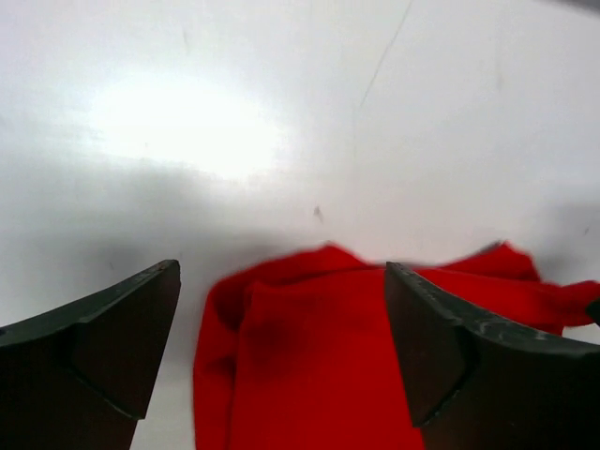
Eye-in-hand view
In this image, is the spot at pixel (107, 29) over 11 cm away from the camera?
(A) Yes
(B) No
(A) Yes
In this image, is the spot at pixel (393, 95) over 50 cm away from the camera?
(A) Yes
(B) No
(B) No
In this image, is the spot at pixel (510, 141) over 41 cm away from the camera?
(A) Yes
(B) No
(B) No
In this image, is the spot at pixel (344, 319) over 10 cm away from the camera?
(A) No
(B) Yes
(B) Yes
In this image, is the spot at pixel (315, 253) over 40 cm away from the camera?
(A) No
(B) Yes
(A) No
